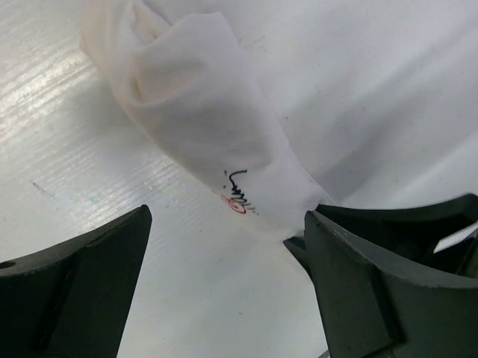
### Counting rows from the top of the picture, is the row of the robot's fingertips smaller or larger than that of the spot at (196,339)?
smaller

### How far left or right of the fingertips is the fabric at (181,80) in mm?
21 mm left

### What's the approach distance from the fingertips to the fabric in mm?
43 mm

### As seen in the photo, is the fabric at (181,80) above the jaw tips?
yes

